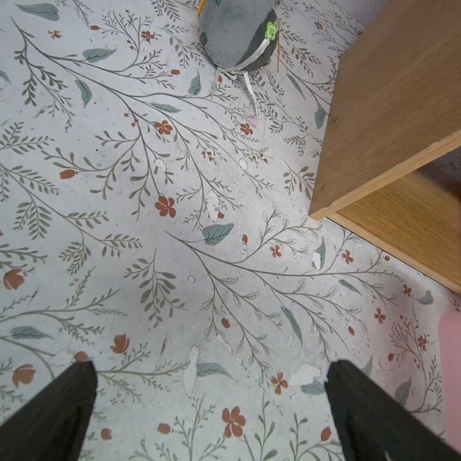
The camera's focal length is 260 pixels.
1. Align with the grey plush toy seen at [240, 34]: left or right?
Right
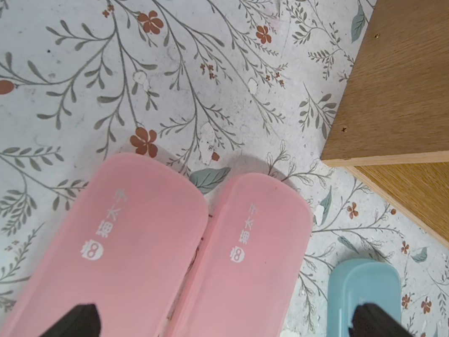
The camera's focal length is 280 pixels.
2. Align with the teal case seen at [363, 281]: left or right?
Right
